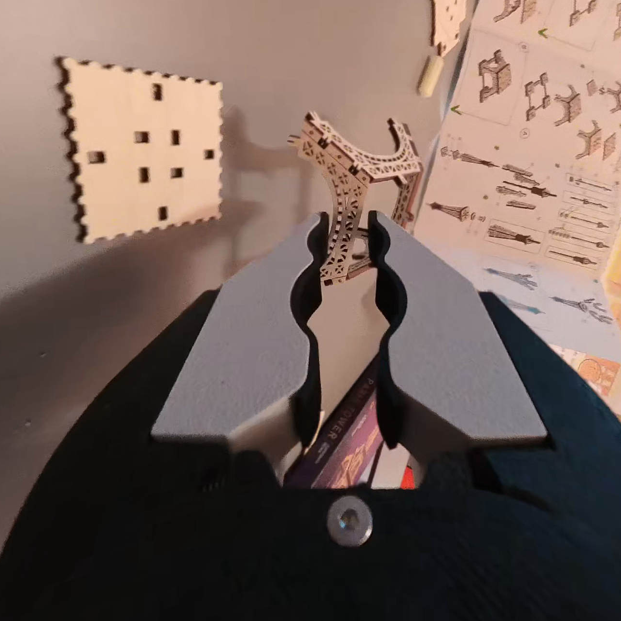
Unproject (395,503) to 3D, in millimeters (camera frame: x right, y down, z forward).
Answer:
(12, 24, 55)

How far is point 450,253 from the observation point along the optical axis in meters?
0.302

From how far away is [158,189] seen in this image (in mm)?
122

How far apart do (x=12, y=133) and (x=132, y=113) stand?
28 mm

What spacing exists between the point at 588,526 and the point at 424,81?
0.839ft

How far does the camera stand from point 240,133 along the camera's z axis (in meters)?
0.139

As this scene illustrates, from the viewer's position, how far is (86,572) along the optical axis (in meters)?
0.054

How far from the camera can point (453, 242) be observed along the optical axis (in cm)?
30.7

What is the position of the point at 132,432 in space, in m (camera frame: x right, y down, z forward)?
(-0.028, 0.018, 0.071)

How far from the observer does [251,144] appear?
145 mm

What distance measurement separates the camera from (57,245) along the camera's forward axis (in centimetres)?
10.9

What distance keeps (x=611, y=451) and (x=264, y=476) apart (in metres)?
0.054

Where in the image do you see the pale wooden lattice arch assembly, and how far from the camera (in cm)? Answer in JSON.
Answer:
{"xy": [349, 183], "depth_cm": 12.8}

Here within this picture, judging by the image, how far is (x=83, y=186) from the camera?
10.5cm
